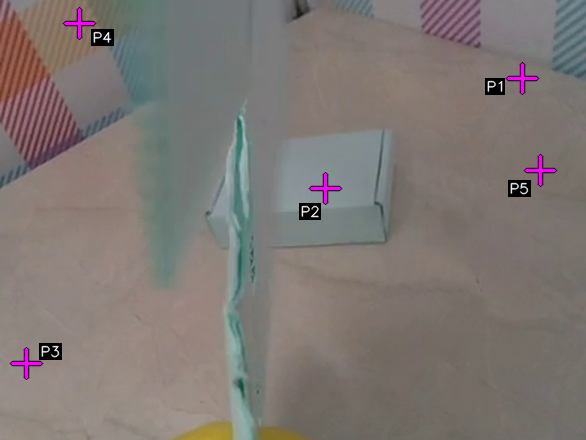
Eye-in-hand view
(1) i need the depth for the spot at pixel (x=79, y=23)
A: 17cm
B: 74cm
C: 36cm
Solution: B
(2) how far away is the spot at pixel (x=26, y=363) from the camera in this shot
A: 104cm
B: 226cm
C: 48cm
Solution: C
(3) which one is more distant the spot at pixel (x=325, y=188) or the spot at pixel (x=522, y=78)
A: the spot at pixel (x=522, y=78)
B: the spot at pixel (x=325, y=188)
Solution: A
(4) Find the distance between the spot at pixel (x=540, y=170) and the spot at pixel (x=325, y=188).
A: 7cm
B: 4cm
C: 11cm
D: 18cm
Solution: D
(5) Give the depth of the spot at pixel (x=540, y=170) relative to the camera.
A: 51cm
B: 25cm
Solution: A
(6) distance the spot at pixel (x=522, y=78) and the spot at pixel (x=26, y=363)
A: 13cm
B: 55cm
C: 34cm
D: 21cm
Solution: B
